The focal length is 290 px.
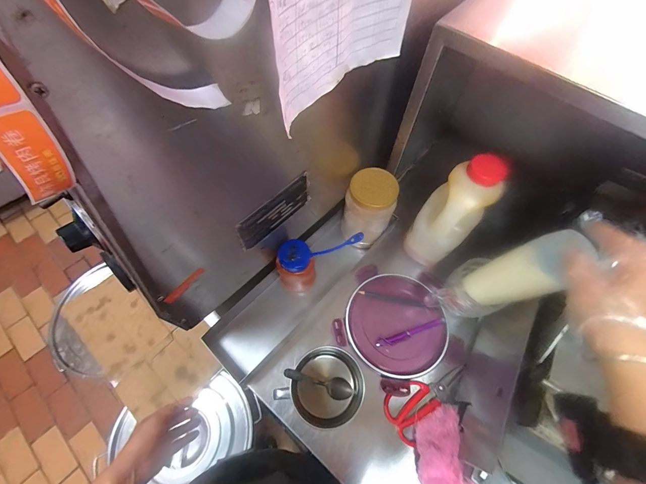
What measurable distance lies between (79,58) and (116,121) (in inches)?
1.60

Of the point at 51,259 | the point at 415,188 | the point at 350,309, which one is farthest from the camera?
the point at 51,259

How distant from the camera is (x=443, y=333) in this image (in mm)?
570

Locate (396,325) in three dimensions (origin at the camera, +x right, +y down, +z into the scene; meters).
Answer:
(0.156, 0.178, 0.612)

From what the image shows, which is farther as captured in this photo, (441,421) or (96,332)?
(96,332)

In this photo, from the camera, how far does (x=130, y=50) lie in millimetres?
177

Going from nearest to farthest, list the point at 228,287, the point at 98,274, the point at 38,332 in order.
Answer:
the point at 228,287 < the point at 98,274 < the point at 38,332

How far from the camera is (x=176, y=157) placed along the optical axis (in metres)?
0.25

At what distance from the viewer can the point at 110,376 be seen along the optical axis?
3.002 ft

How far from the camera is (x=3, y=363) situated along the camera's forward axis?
130.5cm

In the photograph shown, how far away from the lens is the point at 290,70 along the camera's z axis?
23.1 centimetres

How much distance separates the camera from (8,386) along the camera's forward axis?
124.9 centimetres

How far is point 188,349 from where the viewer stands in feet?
3.10

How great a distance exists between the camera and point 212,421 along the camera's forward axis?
92.7cm

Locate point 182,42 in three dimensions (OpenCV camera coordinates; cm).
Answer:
(-9.2, -13.1, 18.9)

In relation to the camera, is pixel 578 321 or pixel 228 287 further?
pixel 228 287

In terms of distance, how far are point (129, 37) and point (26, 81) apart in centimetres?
5.8

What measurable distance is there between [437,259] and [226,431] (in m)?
0.87

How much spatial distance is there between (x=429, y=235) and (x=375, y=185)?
142 mm

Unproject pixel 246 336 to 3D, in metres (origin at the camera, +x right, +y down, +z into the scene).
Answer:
(-0.154, 0.189, 0.575)

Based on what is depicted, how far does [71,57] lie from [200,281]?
294 millimetres

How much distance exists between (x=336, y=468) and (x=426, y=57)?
25.69 inches
